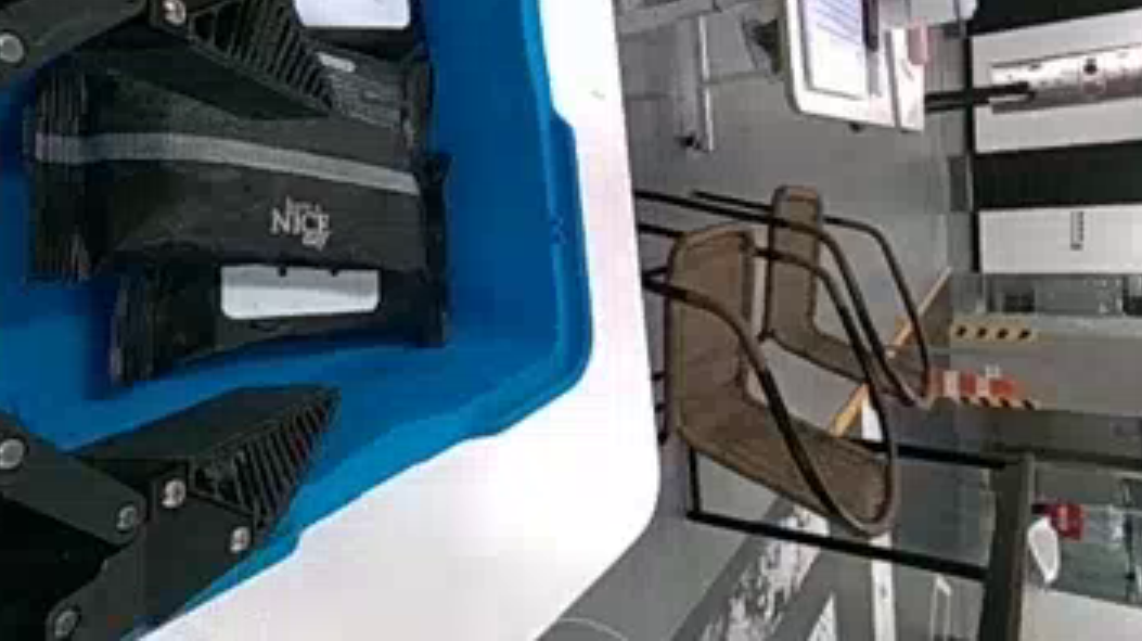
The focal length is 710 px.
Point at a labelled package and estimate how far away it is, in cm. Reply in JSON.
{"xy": [174, 183], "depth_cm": 22.0}
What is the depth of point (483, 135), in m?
0.330
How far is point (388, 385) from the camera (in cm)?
28.4
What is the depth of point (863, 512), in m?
1.281
